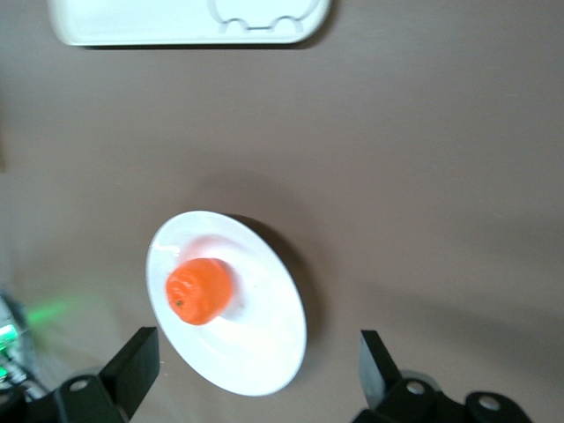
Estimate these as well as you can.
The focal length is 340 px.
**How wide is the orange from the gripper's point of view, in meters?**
0.072

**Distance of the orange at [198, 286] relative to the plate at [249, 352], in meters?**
0.107

